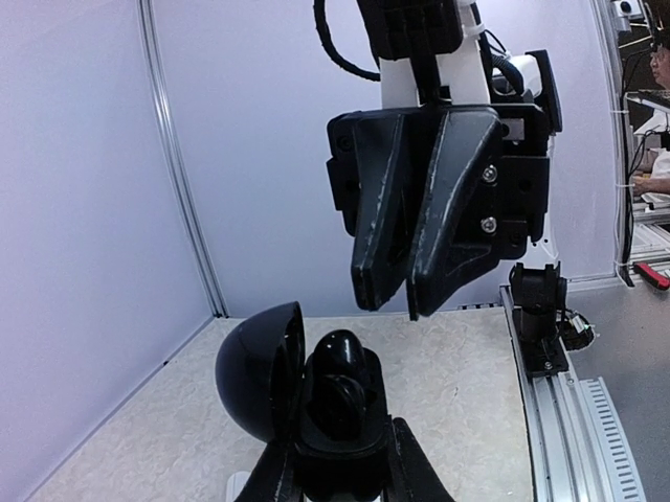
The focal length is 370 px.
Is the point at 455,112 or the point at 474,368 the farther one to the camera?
the point at 474,368

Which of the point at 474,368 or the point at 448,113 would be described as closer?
the point at 448,113

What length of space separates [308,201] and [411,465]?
30.70 inches

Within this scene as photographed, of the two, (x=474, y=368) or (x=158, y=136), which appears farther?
(x=158, y=136)

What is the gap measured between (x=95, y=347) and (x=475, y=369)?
0.702 metres

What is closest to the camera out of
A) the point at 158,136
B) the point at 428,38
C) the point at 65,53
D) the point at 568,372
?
the point at 428,38

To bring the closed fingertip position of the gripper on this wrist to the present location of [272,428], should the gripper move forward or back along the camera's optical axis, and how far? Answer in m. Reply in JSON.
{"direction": "back", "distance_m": 0.031}

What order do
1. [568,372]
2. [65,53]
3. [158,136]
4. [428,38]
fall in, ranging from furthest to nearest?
[158,136] > [65,53] > [568,372] > [428,38]

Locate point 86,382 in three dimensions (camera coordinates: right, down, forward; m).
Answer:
(-0.484, 0.253, 0.573)

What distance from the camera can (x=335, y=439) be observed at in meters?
0.064

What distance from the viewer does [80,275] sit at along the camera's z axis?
598mm

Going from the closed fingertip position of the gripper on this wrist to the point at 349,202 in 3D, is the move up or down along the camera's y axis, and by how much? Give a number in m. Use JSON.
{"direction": "up", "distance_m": 0.074}

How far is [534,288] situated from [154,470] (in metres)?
0.631

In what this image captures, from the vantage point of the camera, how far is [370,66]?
68.3 cm

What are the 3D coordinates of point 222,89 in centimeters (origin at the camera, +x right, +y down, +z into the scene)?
(-26.6, -38.0, 78.3)

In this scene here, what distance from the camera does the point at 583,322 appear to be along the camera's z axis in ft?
1.801

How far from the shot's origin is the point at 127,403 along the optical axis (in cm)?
61.2

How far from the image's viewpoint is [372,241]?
0.107m

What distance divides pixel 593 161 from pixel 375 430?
30.86 inches

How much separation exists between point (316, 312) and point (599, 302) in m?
0.656

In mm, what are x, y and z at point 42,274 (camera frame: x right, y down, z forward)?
(-524, 41, 515)

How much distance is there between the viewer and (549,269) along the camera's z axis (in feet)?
1.577

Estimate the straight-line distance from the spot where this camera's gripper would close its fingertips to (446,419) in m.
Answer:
0.431

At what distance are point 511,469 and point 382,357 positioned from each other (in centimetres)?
31.7

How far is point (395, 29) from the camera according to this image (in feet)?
0.383

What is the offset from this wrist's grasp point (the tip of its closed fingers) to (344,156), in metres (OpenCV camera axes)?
(0.003, -0.094, 0.070)

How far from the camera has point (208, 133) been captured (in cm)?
83.2
